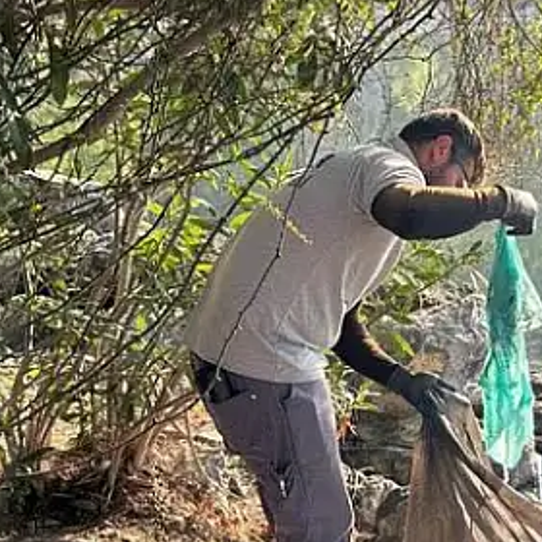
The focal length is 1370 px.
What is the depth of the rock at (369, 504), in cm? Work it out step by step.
Edges: (372, 473), (373, 533)
Actual span ≈ 20.8 cm
Apparent span = √((373 − 372)² + (533 − 473)²) = 60 px
Distance from the camera = focal length × actual span / apparent span = 1370 × 20.8 / 60 = 474.9 cm
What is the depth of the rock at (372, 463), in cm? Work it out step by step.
Edges: (342, 460), (412, 465)
Actual span ≈ 27.8 cm
Apparent span = √((412 − 342)² + (465 − 460)²) = 70 px
Distance from the camera = focal length × actual span / apparent span = 1370 × 27.8 / 70 = 544.1 cm
